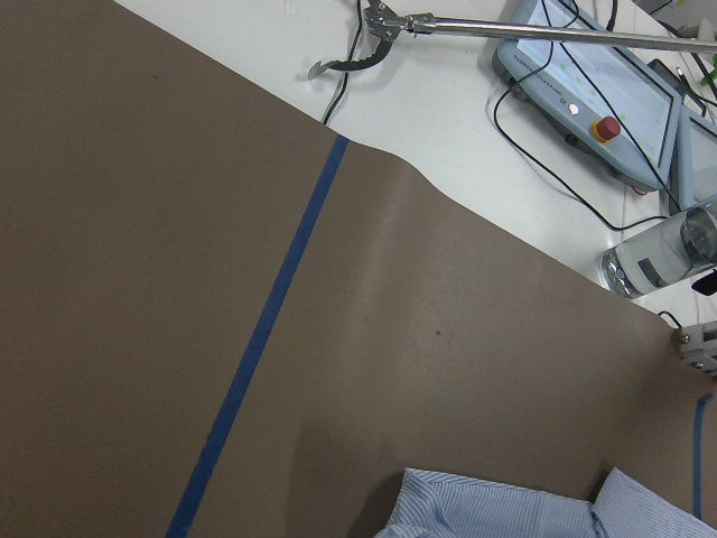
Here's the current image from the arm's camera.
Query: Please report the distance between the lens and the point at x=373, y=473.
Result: Approximately 325 mm
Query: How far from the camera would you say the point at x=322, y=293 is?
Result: Approximately 351 mm
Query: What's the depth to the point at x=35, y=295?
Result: Approximately 277 mm
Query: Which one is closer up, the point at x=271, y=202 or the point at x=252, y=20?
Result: The point at x=271, y=202
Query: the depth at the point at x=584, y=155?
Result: Approximately 703 mm
